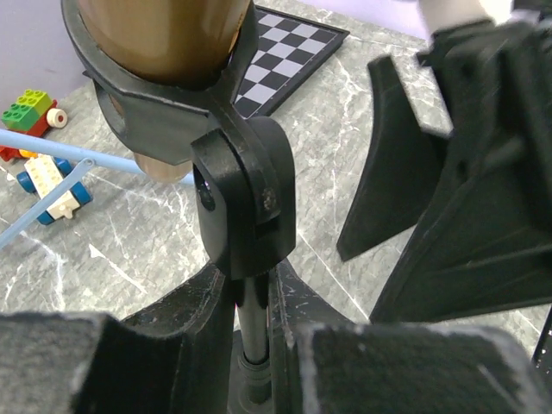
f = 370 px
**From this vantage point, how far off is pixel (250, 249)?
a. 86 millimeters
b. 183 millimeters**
a.

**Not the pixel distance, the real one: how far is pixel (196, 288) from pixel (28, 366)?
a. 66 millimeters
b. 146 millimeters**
a.

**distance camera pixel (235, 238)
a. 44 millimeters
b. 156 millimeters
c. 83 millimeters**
c.

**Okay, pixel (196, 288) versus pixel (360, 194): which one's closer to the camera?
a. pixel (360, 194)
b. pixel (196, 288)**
b.

